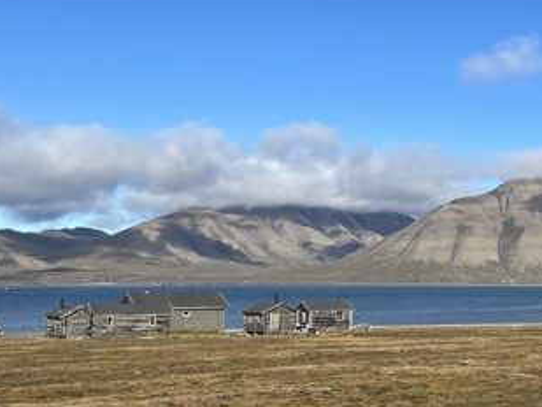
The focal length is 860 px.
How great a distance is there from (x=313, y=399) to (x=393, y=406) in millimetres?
5518

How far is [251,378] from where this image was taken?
61.4 meters

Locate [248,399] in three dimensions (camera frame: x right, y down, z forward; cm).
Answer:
(-120, 1097, 4862)

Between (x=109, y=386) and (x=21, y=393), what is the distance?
221 inches

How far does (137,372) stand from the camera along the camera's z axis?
7022 centimetres

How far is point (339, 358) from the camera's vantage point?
79469mm

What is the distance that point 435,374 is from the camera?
59.4 meters

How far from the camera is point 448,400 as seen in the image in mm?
45270

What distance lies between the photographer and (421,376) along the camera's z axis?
58.5m

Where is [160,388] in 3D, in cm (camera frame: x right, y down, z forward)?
(-699, 1194, 5658)

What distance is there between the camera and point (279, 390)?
5234 centimetres

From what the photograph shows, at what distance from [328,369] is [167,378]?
12.3 meters

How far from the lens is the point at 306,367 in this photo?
70.1m

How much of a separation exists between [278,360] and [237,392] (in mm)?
27849

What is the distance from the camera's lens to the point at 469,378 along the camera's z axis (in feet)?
185

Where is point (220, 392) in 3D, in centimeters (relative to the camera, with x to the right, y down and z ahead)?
(-298, 1142, 5269)

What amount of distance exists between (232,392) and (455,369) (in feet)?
63.6
